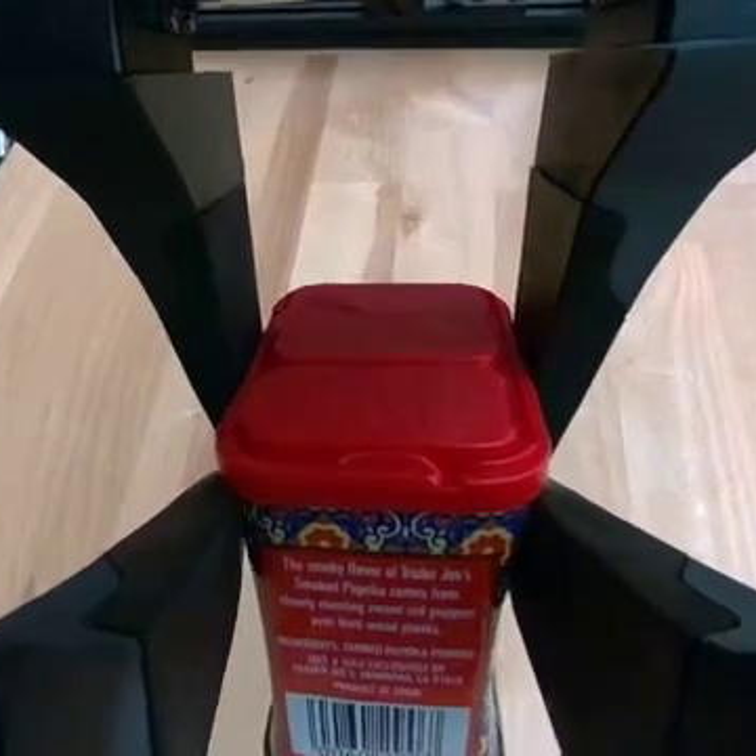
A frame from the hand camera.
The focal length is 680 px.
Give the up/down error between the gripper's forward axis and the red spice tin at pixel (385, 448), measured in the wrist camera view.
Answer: Just 1.6 cm up.
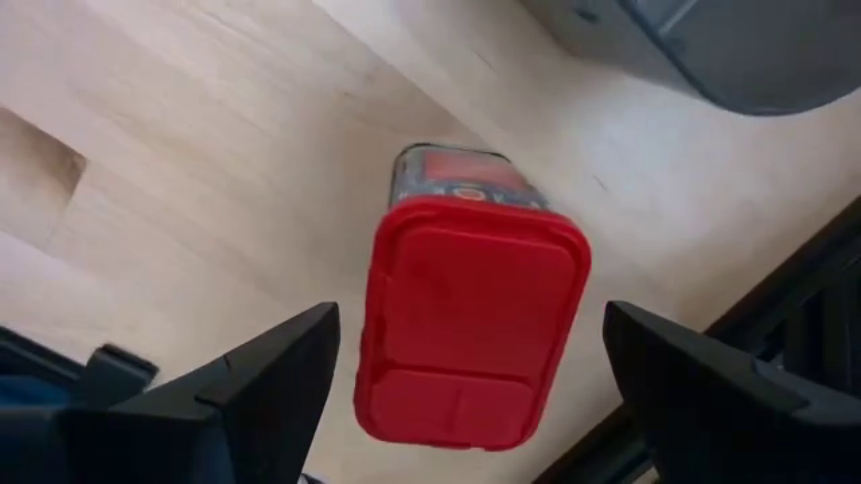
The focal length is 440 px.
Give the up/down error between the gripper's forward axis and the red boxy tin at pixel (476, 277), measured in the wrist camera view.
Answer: Just 1.6 cm up.
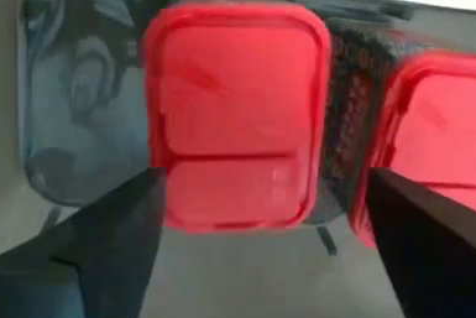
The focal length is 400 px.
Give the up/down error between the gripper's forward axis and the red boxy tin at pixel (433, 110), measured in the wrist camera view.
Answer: Just 1.6 cm up.
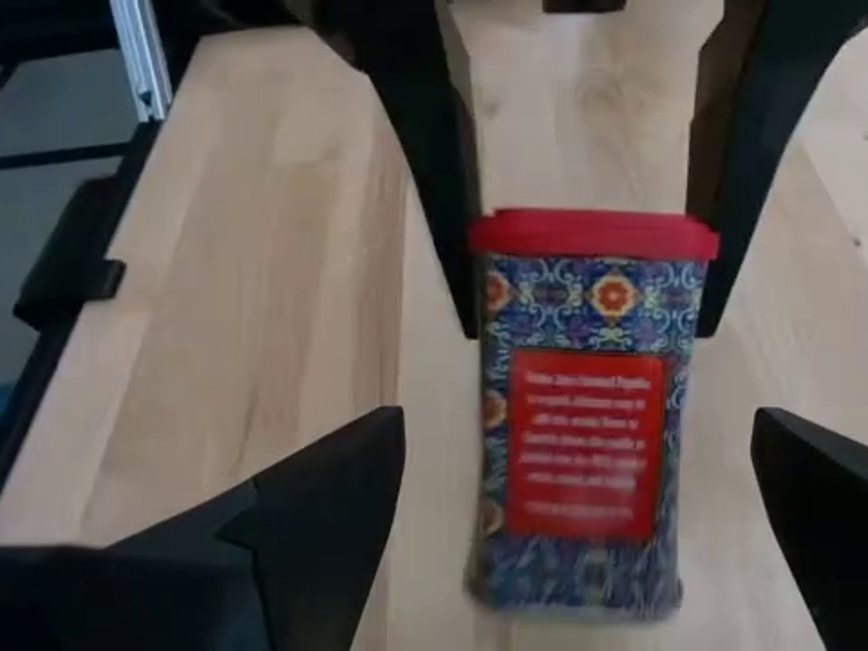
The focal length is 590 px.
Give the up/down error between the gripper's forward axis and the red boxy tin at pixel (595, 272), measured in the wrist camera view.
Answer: Just 2.8 cm up.
